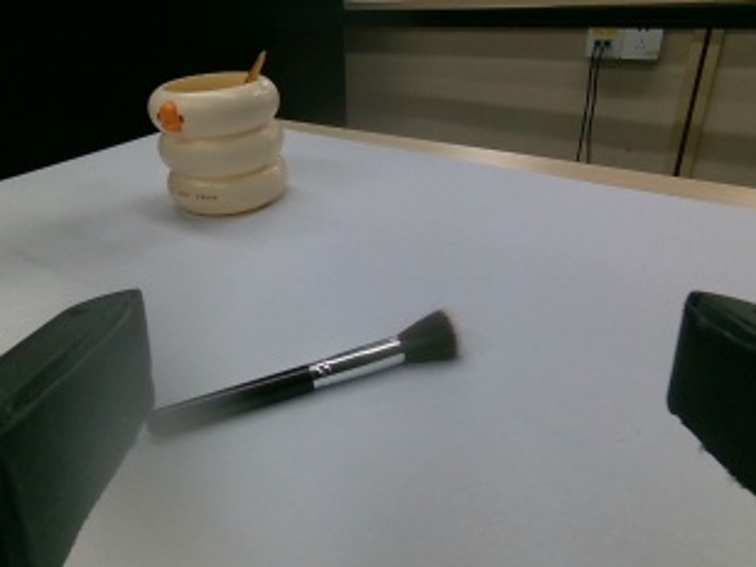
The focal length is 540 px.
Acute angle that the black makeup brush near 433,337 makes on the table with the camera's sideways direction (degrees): 19
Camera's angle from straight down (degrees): 59
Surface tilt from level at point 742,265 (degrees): 0
